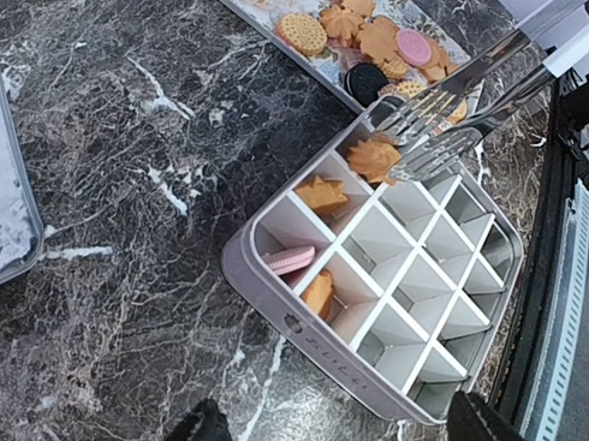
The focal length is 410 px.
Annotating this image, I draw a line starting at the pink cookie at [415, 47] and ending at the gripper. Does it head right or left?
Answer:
left
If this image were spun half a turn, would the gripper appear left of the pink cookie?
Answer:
no
